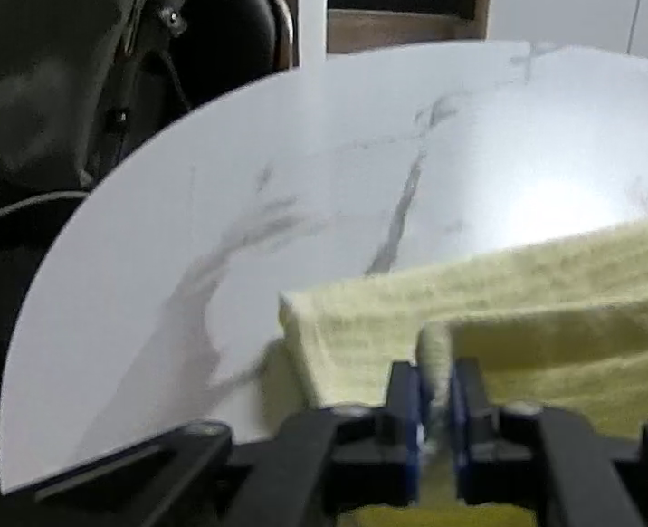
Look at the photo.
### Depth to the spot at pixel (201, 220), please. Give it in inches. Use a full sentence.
The z-distance from the camera to the spot at pixel (201, 220) is 12.3 inches.

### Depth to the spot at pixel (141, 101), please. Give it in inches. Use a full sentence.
The z-distance from the camera to the spot at pixel (141, 101) is 25.8 inches.

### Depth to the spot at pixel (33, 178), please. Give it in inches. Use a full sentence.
The z-distance from the camera to the spot at pixel (33, 178) is 24.2 inches.

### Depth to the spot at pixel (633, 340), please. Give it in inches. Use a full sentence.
The z-distance from the camera to the spot at pixel (633, 340) is 6.6 inches.

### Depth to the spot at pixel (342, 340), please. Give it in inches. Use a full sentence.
The z-distance from the camera to the spot at pixel (342, 340) is 8.9 inches.

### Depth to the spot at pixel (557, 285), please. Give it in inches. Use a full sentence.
The z-distance from the camera to the spot at pixel (557, 285) is 10.0 inches.

